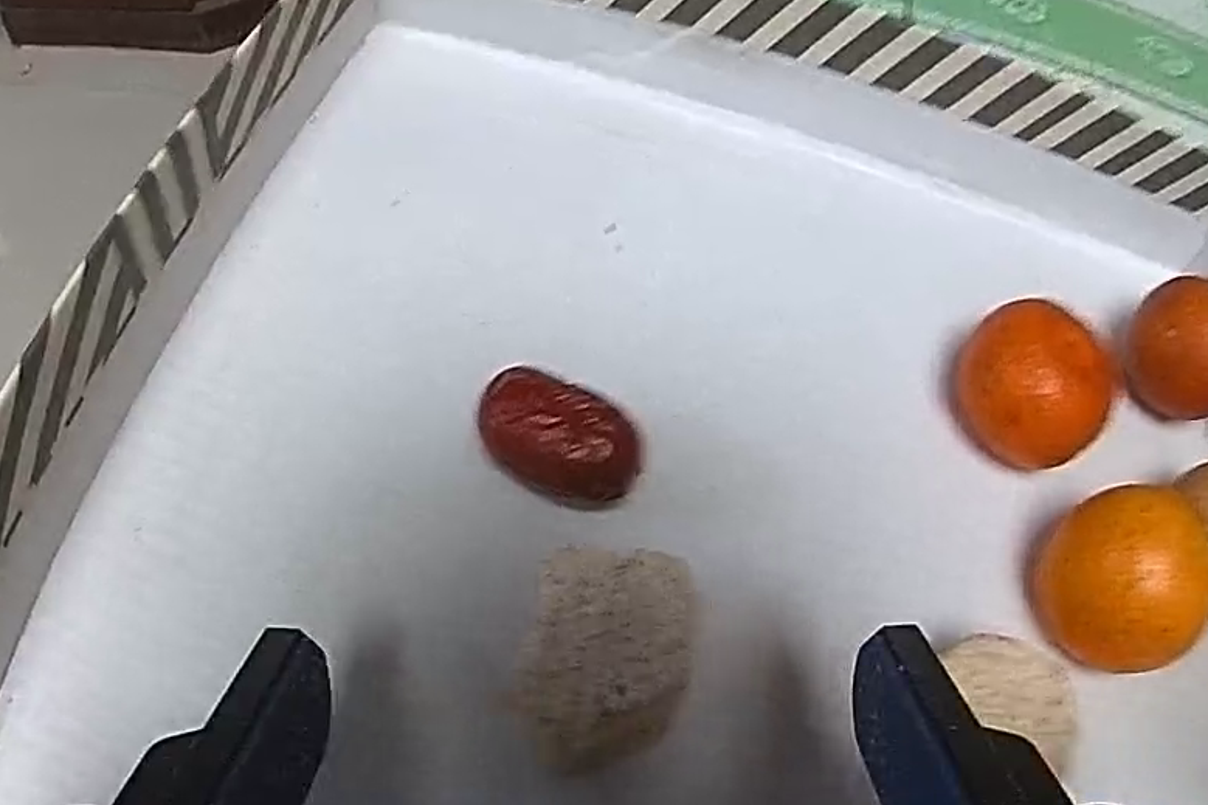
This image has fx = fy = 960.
After img = np.fliplr(img), which side of the beige crumbly block at pixel (605, 659) is the orange at pixel (1121, 576) on, left or right?
=> Left.
An instruction says 'move ___ from the orange at pixel (1121, 576) to reach the beige crumbly block at pixel (605, 659)' in the camera's view. Which word would make it wrong, left or right?
=> Right.
